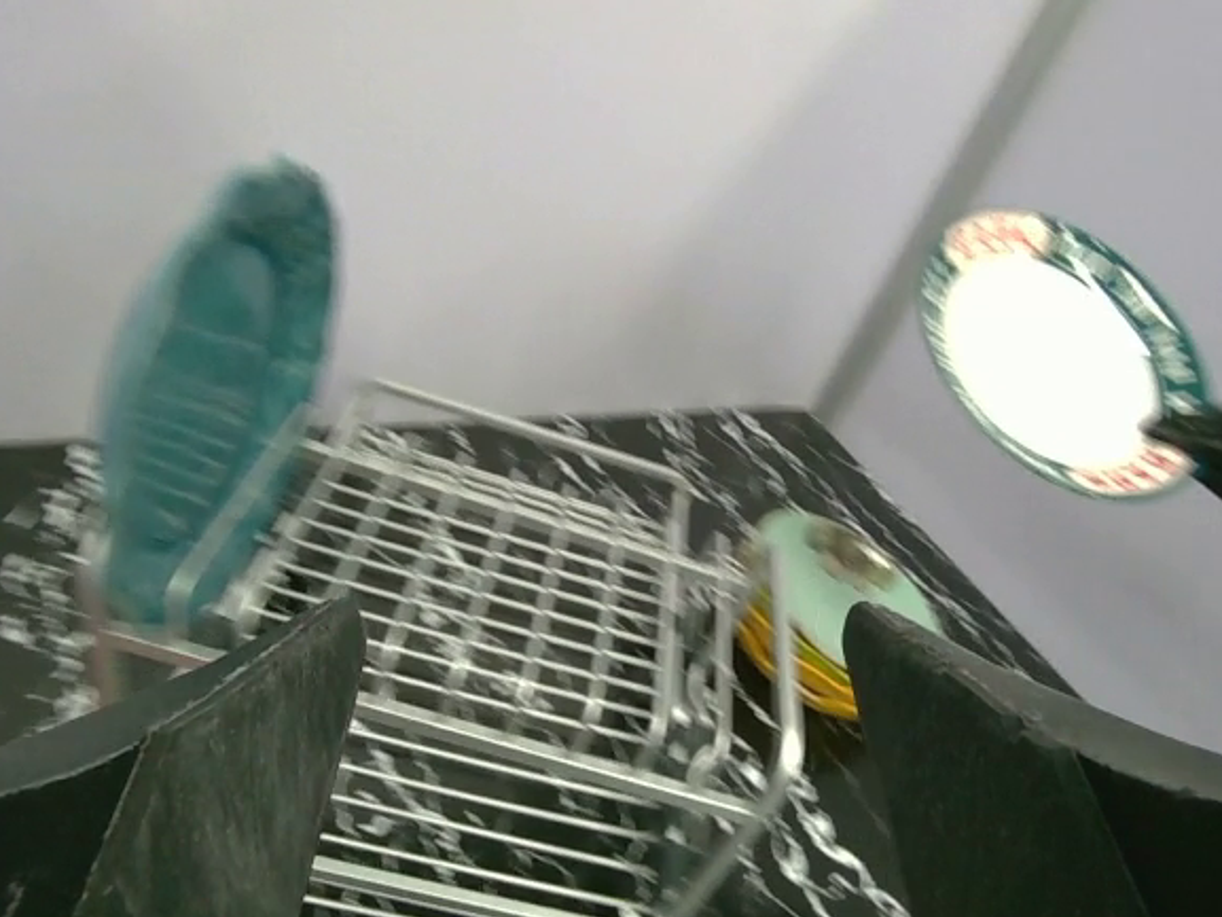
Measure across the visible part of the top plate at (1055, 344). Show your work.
Real size ≈ 19.6 cm
Edge pixels: (945, 234), (1186, 476)
Size in the image = √((1186 − 945)² + (476 − 234)²) = 342 px
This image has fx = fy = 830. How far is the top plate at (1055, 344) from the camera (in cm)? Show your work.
Depth = focal length × real size ÷ size in the image = 830 × 19.6 ÷ 342 = 47.6 cm
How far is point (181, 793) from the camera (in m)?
0.085
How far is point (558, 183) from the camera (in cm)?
70.9
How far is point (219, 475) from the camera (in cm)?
36.8
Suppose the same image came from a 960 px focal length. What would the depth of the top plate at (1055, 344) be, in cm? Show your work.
Depth = focal length × real size ÷ size in the image = 960 × 19.6 ÷ 342 = 55.0 cm
